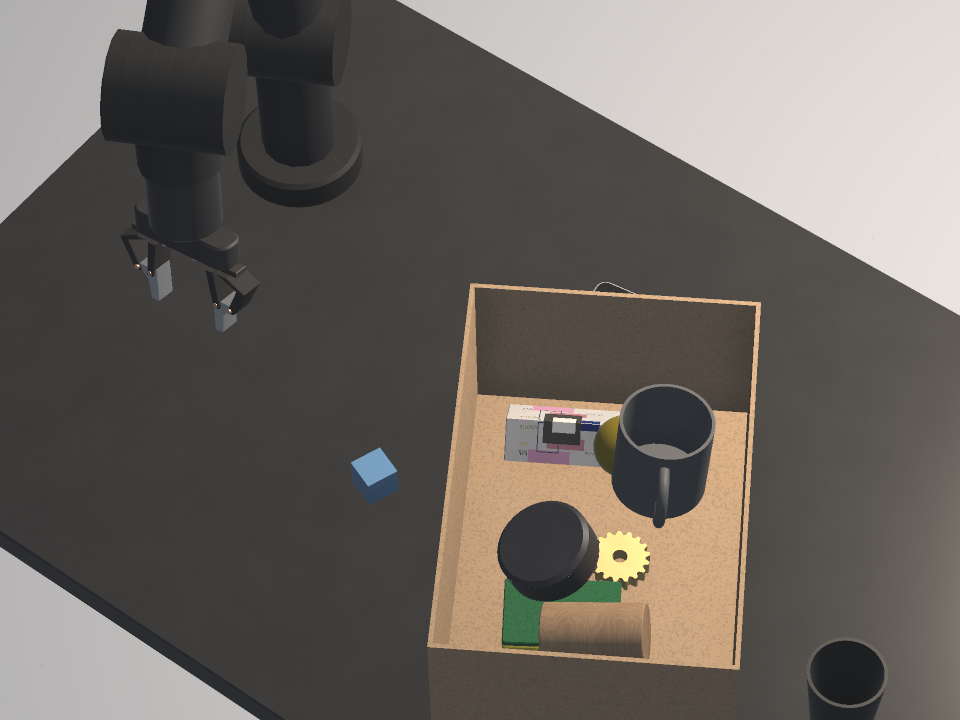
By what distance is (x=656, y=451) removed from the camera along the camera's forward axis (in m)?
3.10

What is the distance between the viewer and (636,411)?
3.06 metres

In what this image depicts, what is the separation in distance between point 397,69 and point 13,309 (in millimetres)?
467

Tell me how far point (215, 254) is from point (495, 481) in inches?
16.88

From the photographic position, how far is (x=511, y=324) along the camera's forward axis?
10.376ft

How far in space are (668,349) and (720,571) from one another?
207 millimetres

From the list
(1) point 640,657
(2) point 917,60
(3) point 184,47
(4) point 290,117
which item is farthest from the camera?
(2) point 917,60

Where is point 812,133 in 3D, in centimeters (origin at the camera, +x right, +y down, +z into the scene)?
(40.6, -27.7, 426.5)

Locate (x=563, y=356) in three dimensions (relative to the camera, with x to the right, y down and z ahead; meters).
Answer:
(0.076, -0.003, 3.195)

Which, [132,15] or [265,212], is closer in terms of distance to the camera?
[265,212]

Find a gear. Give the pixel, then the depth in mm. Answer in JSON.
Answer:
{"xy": [623, 551], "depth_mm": 3139}

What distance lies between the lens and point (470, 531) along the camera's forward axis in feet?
10.40

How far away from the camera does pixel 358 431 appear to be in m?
3.24

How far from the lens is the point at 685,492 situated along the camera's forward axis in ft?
9.97

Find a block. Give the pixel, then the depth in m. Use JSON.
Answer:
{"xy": [374, 476], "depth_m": 3.172}

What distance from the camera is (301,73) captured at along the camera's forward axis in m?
3.25

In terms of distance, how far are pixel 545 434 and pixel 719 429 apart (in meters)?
0.17

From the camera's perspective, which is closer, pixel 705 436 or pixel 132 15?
pixel 705 436

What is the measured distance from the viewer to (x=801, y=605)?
3121 mm
